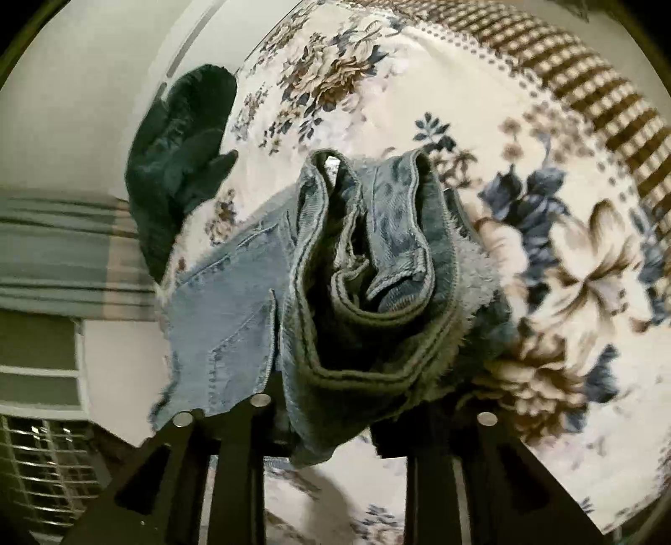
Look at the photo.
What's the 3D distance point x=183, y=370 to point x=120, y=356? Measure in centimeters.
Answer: I'd say 151.6 centimetres.
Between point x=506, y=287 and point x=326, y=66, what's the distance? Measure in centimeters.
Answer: ~64.0 centimetres
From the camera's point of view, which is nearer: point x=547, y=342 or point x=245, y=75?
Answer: Point x=547, y=342, by the look of it.
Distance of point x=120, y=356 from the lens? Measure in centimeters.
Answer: Around 118.0 centimetres.
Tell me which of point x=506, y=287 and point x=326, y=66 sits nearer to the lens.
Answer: Going with point x=506, y=287.
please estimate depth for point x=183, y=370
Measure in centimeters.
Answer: Roughly 27.4 centimetres from the viewpoint.
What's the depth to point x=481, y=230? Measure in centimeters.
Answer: It's roughly 26.8 centimetres from the lens.
